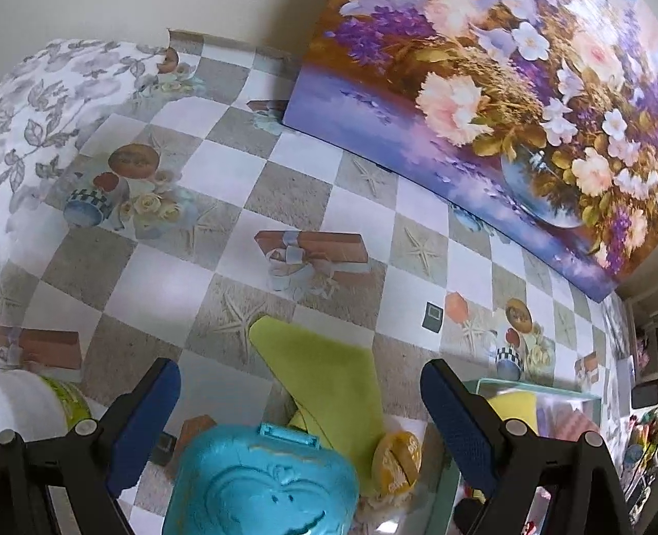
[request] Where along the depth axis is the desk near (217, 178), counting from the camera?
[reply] 25.7 centimetres
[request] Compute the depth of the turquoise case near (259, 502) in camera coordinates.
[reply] 10.0 centimetres
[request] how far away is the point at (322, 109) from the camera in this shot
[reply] 28.9 centimetres
